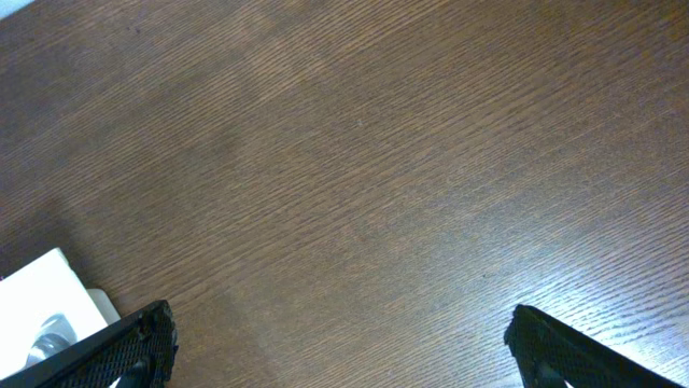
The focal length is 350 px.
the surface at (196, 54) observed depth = 25 centimetres.
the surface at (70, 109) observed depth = 25 centimetres.
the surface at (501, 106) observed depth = 24 centimetres.
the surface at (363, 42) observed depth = 25 centimetres.
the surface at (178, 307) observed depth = 25 centimetres.
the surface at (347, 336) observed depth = 25 centimetres.
